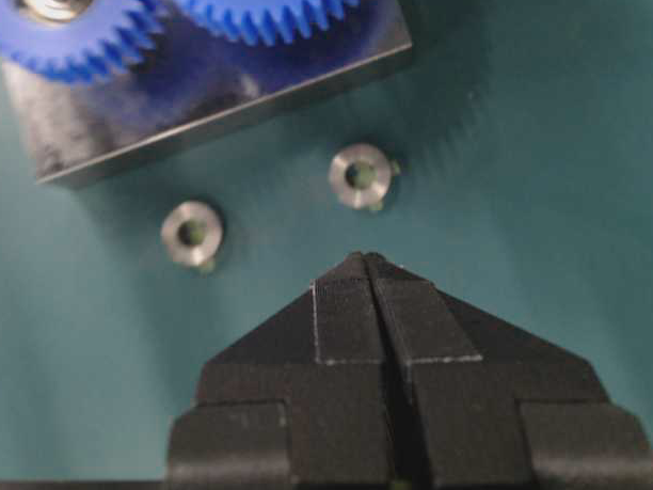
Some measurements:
**Question:** Can you tell how far pixel (x=217, y=99) is from the camera? (Unit: centimeters)
**Answer:** 25.7

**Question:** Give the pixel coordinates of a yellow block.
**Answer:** not in frame

**Question:** Can you tell how far the grey block at pixel (x=198, y=105) is from the camera? (Unit: centimeters)
**Answer:** 25.7

**Question:** How far does the camera sit from pixel (x=150, y=212)? (Unit: centimeters)
**Answer:** 28.1

